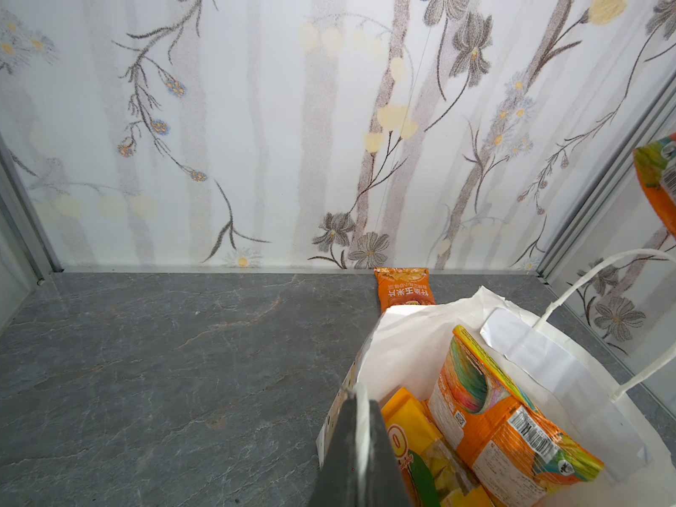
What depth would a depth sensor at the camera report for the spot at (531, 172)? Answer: 0.648m
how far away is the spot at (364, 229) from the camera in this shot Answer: 0.646m
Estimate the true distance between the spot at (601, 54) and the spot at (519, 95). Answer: 0.175m
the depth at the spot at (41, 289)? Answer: 0.490m
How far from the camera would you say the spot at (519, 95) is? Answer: 0.535m
